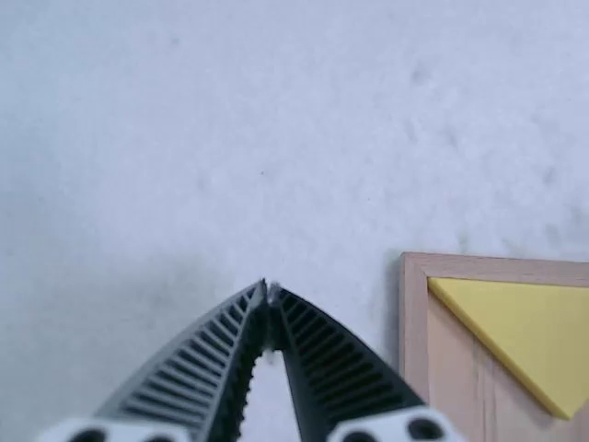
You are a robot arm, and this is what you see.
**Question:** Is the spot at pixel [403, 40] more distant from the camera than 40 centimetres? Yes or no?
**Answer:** no

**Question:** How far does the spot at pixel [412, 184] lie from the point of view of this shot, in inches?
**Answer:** around 6.9 inches

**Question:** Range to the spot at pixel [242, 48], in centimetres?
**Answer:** around 18.9 centimetres

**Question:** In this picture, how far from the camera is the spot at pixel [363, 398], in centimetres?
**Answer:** around 8.5 centimetres

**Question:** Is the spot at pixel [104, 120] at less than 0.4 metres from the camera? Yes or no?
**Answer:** yes

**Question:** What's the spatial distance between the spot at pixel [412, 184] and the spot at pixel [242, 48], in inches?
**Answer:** around 3.8 inches

